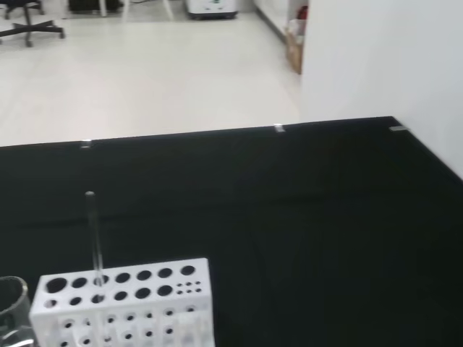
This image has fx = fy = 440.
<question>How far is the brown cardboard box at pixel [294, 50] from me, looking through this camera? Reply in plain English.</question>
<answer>3.288 m.</answer>
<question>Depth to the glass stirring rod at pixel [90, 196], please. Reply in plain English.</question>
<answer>Its depth is about 0.502 m.</answer>
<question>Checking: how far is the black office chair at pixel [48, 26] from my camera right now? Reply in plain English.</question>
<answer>About 3.892 m from the camera.</answer>
